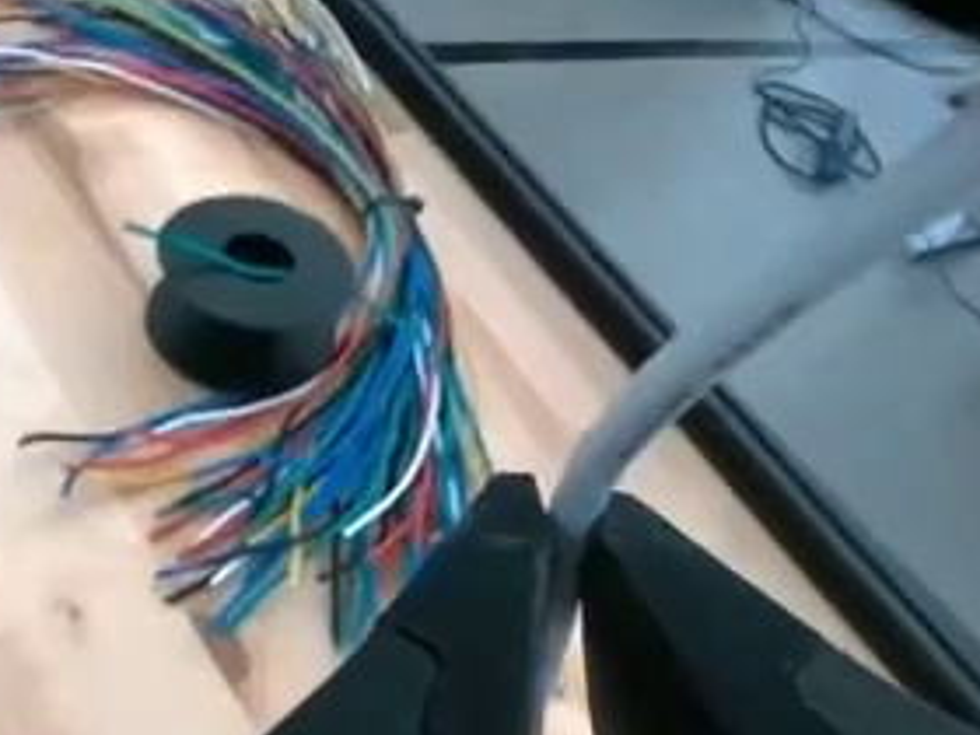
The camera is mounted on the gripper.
1. Does the small black spool located at <246, 327> fit in 2 centimetres of space side to side? Format: JSON
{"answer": false}
2. Guess how far the small black spool located at <246, 327> is from the lens. Measure in cm. Format: JSON
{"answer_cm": 36.1}
